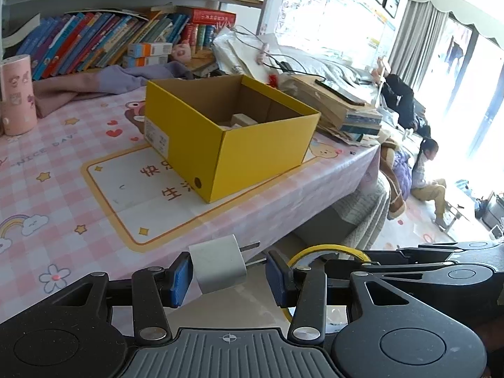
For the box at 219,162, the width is 29.5 centimeters.
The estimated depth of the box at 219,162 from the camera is 33.2 centimeters.
